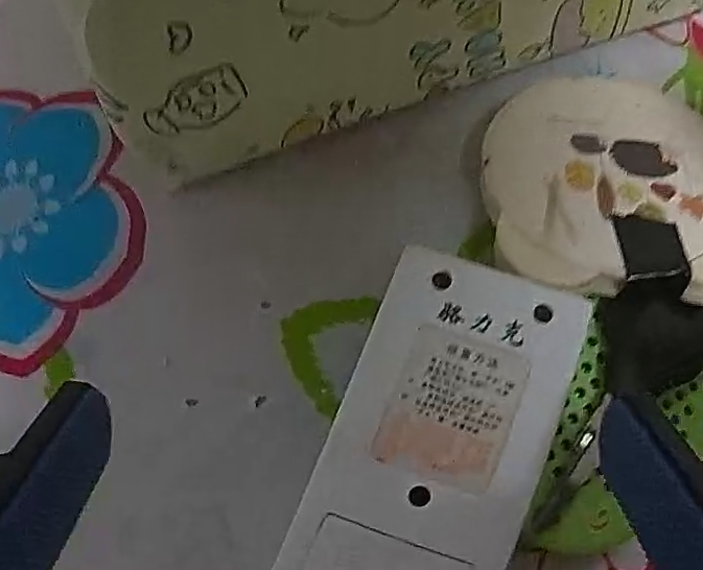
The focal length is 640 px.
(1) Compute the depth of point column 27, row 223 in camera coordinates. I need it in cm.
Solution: The camera is 16.8 centimeters from point column 27, row 223.
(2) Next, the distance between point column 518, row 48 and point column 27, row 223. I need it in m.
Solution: It comes to 0.149 meters.
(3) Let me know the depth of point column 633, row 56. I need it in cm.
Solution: 19.1 centimeters or so.
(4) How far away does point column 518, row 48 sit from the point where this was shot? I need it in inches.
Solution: Roughly 6.5 inches from the viewpoint.
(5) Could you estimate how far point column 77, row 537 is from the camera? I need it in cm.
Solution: Somewhere near 14.0 centimeters.
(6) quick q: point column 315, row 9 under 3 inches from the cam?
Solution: no
